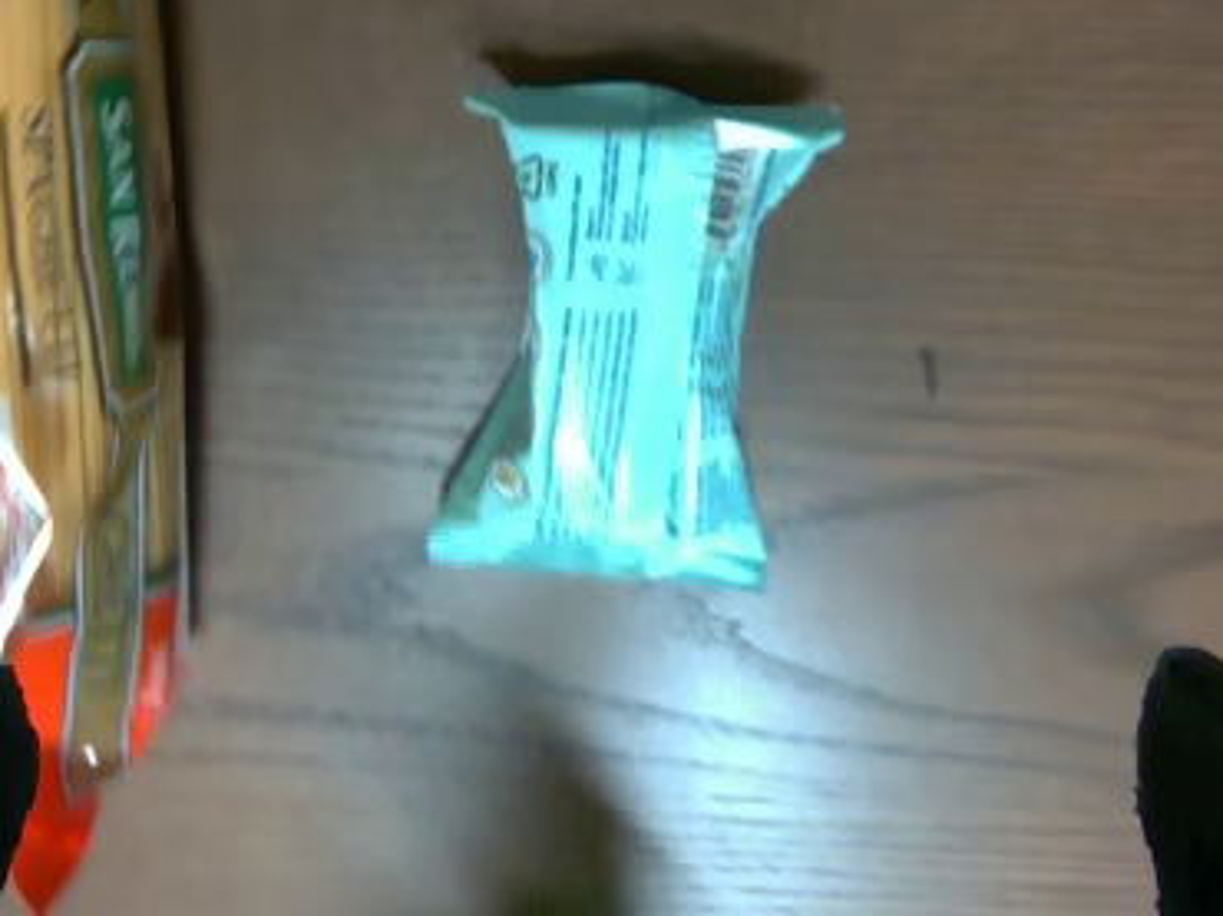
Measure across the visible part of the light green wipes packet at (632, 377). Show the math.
Real span: about 12.1 cm
Endpoints: (615, 578), (657, 87)
Apparent span = sqrt((657 - 615)^2 + (578 - 87)^2) = 493 px
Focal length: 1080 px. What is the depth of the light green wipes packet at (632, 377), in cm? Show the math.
Distance = focal length * real span / apparent span = 1080 * 12.1 / 493 = 26.5 cm
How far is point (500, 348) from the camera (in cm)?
28.2
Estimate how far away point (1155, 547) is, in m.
0.289
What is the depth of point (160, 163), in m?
0.247
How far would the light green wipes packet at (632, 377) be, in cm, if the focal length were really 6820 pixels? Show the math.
Distance = focal length * real span / apparent span = 6820 * 12.1 / 493 = 167.4 cm
